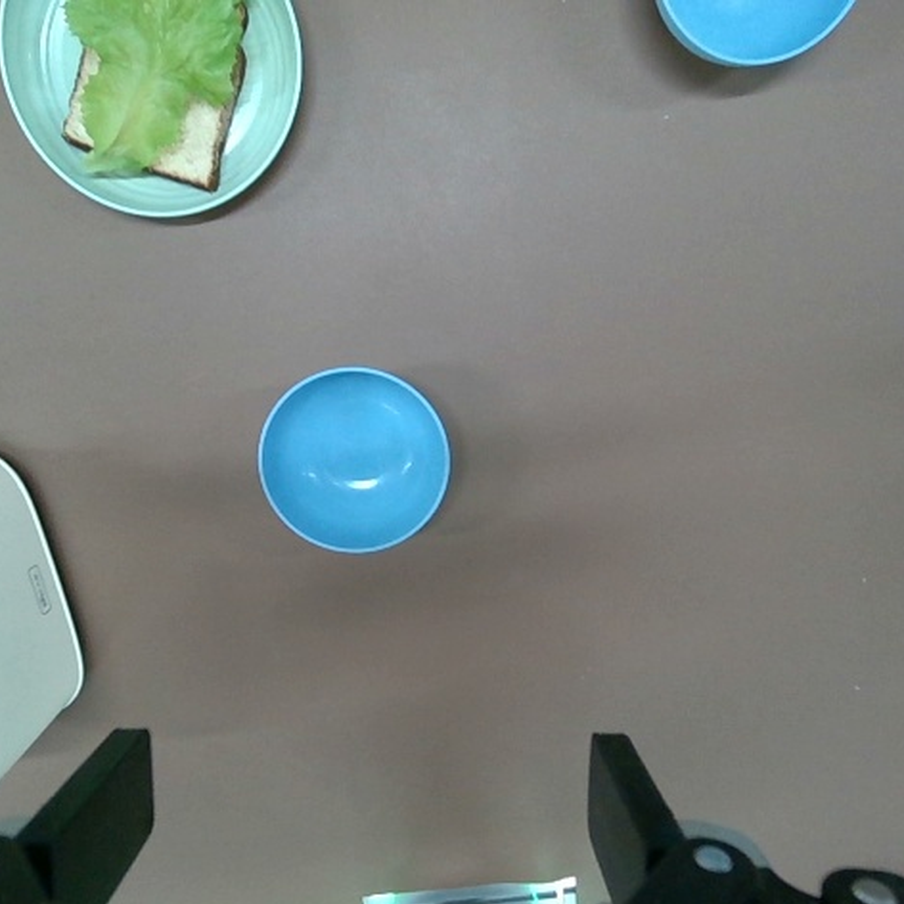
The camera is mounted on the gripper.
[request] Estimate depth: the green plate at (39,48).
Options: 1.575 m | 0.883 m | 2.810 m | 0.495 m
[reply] 0.495 m
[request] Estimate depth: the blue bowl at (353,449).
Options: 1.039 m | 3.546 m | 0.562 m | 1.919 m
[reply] 0.562 m
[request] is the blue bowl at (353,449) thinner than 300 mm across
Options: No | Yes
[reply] Yes
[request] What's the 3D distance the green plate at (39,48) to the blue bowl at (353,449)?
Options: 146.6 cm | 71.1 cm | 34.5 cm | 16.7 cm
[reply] 34.5 cm
